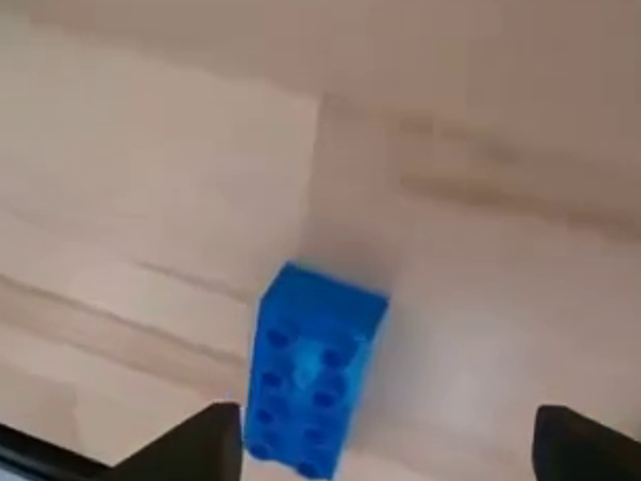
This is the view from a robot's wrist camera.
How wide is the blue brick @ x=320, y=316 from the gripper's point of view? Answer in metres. 0.031 metres
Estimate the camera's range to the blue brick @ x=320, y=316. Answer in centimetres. 17.8 centimetres
